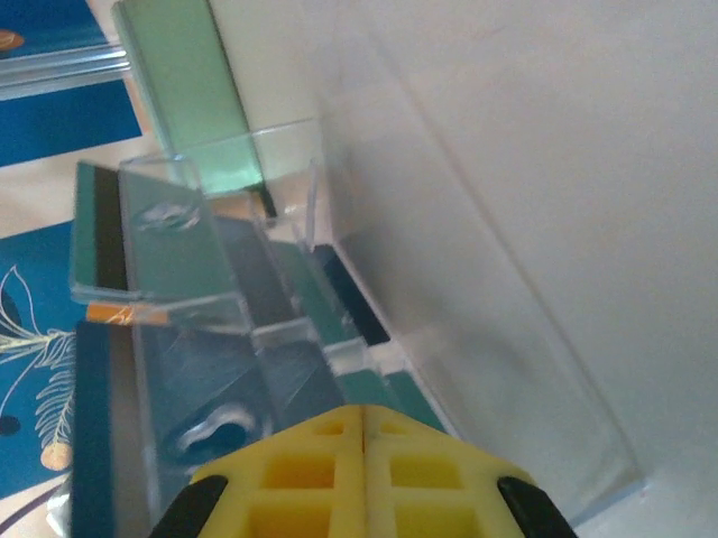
* **sensor-to-surface at (389, 53) distance:** 141 mm.
* **the surface at (329, 109) camera depth:** 211 mm.
* **depth order the surface at (506, 170) vs the surface at (97, 188) - farther:** The surface at (97, 188).
* **distance camera to the surface at (24, 109):** 708 mm.
* **camera-to-surface at (673, 522) distance:** 92 mm.
* **straight-line distance the surface at (329, 109) to the surface at (24, 109):** 747 mm.
* **the surface at (413, 478) distance from viewpoint:** 73 mm.
